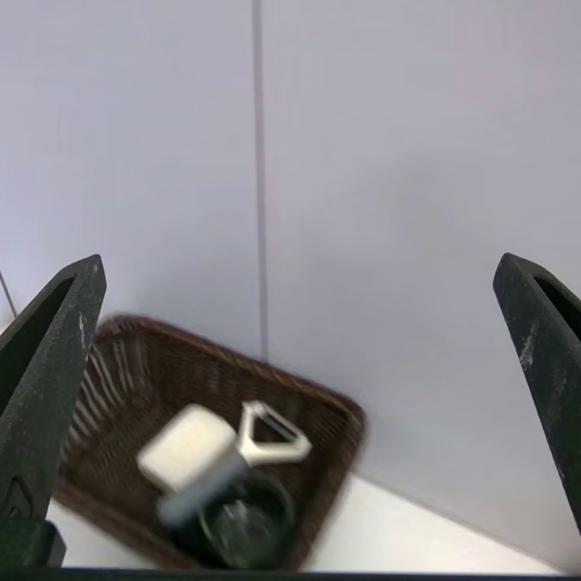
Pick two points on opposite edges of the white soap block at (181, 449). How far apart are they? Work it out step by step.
Real span ≈ 9.1 cm
Edge pixels: (147, 478), (220, 417)
Span in pixels = √((220 - 147)² + (478 - 417)²) = 95 px
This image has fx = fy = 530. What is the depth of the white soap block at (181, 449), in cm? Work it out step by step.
Distance from the camera = focal length × real span / span in pixels = 530 × 9.1 / 95 = 50.8 cm
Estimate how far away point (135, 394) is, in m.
0.586
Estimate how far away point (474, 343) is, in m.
0.369
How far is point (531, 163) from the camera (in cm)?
28.7
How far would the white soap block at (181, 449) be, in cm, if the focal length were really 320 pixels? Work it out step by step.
Distance from the camera = focal length × real span / span in pixels = 320 × 9.1 / 95 = 30.7 cm
